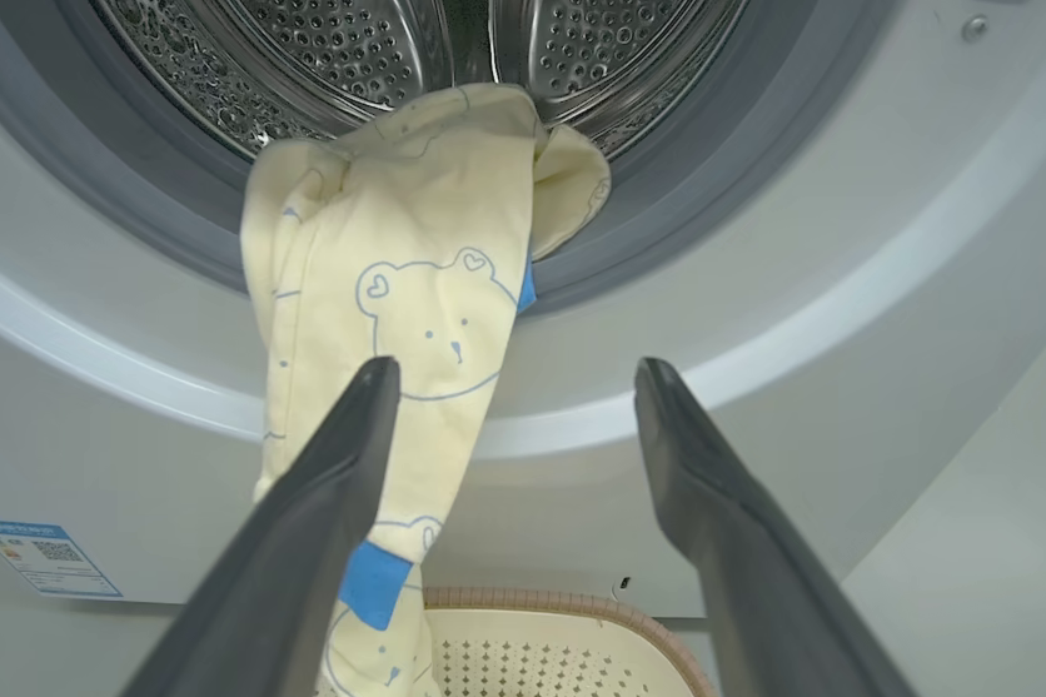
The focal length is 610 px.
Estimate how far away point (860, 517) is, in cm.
36.1
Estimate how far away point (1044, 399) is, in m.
0.67
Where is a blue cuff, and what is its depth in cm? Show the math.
Location: (375, 571)
Edge pixels: (358, 617), (385, 551)
Size in the image = √((385 - 358)² + (617 - 551)²) = 71 px
Physical size ≈ 2.8 cm
Depth = focal length × physical size / size in the image = 610 × 2.8 / 71 = 24.1 cm
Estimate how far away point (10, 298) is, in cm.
25.8
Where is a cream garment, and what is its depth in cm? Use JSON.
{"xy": [398, 223], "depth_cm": 26.2}
